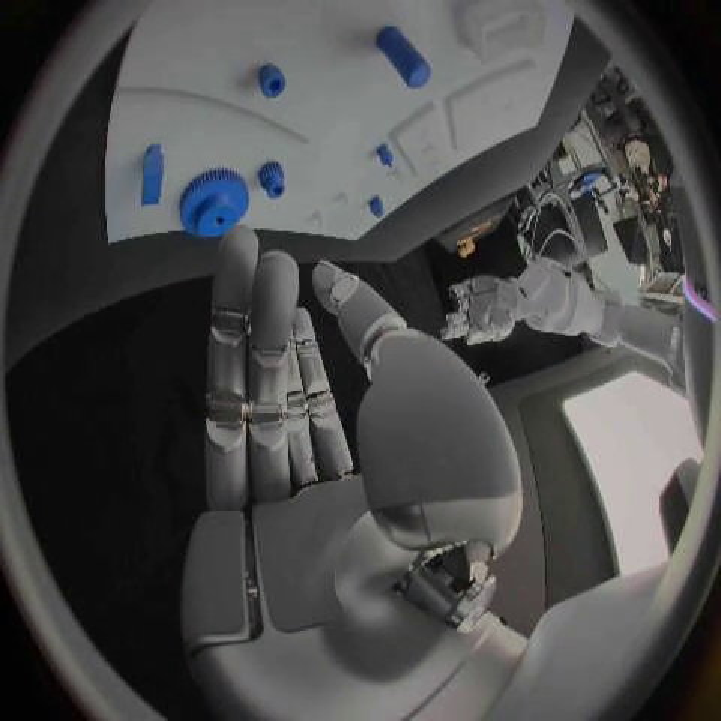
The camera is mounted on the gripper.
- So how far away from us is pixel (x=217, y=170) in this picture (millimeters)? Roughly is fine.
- That's 106 millimeters.
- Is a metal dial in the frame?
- No
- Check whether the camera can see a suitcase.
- No
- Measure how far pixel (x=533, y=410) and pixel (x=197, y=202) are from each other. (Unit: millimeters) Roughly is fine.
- About 2635 millimeters apart.
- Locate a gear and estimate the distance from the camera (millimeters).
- (x=215, y=203), 115 millimeters
